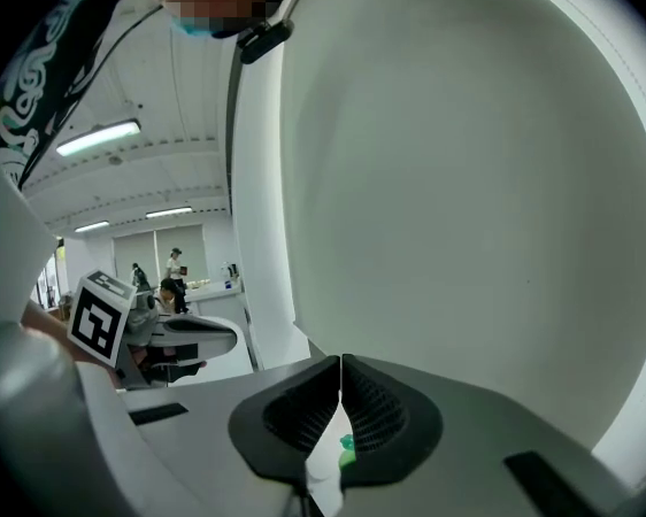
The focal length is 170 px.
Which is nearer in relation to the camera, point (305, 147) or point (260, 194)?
point (305, 147)

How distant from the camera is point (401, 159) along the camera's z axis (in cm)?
17.5

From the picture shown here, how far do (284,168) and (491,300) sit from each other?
2.178 ft

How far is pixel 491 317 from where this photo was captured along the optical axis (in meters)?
0.10

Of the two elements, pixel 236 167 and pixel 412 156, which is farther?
pixel 236 167

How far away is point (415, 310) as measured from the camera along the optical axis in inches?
7.16

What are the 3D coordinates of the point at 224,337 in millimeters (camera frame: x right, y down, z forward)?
(-111, 86, 171)

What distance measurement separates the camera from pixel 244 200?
2.038 feet

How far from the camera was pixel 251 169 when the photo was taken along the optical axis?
0.62 m

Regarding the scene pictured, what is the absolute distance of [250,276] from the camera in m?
0.64

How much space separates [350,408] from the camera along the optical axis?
0.273ft

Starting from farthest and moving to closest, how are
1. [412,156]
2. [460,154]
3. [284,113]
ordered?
[284,113] > [412,156] > [460,154]

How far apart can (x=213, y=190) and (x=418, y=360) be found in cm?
466.6

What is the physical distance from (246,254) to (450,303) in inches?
25.38

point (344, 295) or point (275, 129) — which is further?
point (275, 129)

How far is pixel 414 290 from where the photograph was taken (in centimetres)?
18.1

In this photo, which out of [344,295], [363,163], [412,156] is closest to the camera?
[412,156]

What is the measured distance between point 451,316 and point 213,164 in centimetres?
363.1

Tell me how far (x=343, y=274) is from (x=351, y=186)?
0.15 meters

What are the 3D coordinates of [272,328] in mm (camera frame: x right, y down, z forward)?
(-210, 285, 679)

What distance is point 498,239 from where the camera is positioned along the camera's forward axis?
9.9 cm

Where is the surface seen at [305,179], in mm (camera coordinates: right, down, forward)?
(-48, -204, 433)

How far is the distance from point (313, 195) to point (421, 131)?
28.2 centimetres
